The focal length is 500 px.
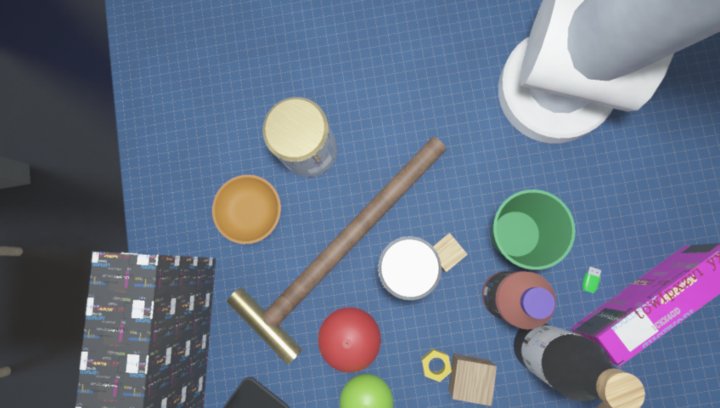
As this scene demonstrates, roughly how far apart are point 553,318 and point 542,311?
15.2 centimetres

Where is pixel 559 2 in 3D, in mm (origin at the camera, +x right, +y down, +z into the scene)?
(191, -194, 483)

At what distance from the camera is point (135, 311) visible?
0.48 m

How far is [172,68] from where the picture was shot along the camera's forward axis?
27.35 inches

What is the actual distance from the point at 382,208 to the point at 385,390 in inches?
8.49

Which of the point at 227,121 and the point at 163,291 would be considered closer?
the point at 163,291

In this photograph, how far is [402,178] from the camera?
0.63 metres

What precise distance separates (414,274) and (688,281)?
0.971 feet

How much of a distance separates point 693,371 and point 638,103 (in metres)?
0.34

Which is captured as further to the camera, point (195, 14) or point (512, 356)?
point (195, 14)

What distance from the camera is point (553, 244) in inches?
23.24

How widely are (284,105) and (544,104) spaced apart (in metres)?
0.31

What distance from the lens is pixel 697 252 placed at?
1.886ft

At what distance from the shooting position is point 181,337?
0.56 metres

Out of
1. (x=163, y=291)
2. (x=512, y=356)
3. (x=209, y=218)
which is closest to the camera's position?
(x=163, y=291)

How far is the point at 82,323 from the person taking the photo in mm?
1607

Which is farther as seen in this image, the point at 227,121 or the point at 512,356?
the point at 227,121

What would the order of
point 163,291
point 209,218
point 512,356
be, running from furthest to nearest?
point 209,218 → point 512,356 → point 163,291

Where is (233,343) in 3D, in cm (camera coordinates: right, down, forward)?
(-16.1, 17.9, 64.3)

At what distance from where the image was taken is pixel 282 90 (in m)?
0.68

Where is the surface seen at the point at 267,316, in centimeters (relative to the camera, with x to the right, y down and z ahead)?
(-11.5, 13.9, 62.0)

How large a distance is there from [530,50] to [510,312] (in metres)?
0.28

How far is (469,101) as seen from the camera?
2.181ft
